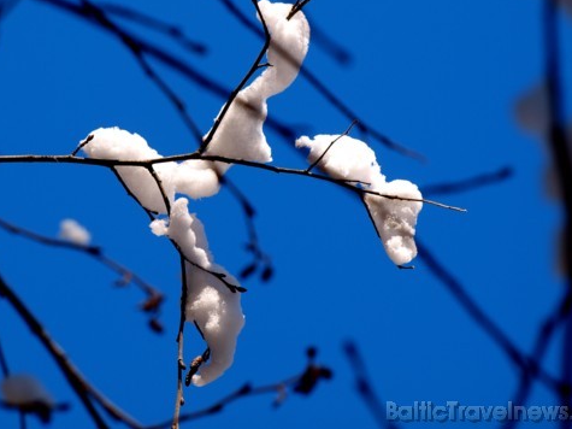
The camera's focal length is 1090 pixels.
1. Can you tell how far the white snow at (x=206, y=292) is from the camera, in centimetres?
~73.1 cm.
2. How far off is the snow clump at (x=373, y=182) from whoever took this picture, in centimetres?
~73.8 cm.
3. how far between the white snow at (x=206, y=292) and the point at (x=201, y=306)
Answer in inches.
~0.4 in.
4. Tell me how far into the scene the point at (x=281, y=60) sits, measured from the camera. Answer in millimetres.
~703 mm.
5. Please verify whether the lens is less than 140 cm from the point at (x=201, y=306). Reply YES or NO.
YES.
